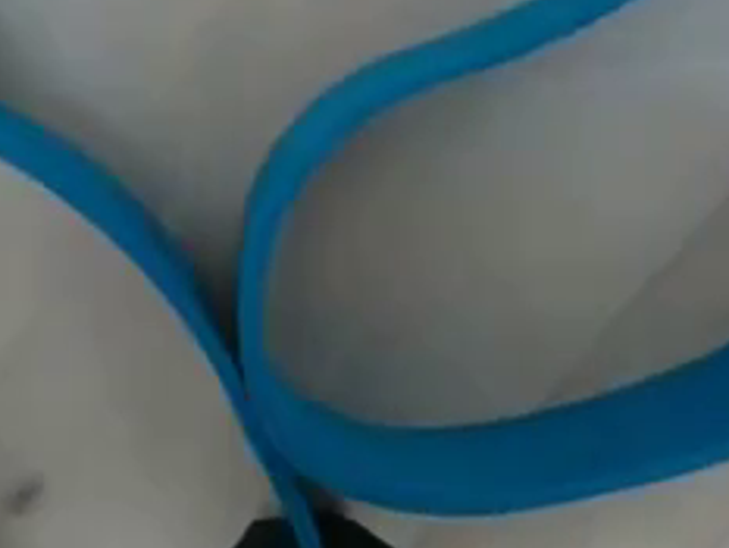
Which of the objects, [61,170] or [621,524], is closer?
[61,170]

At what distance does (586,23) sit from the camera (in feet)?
0.323

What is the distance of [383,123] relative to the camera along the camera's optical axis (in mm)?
101

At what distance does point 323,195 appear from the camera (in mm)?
102

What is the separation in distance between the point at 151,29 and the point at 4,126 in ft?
0.055

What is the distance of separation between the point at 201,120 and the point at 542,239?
3.6 centimetres

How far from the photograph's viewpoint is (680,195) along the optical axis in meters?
0.106

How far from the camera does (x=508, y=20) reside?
9.7 cm

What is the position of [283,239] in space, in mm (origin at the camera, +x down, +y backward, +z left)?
(-3, -103, 9)

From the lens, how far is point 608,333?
0.109m

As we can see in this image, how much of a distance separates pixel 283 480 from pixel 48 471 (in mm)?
27

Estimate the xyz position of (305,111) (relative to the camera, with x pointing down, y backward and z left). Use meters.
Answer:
(-0.015, -0.097, 0.006)

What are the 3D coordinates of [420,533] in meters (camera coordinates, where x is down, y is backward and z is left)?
(0.029, -0.113, -0.006)

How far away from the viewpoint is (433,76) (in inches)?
3.78

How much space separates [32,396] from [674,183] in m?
0.068

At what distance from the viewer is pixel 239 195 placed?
0.332ft

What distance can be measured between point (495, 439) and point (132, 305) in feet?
0.132

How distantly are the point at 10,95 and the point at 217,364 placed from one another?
0.108 ft

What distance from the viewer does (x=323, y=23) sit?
0.098 metres
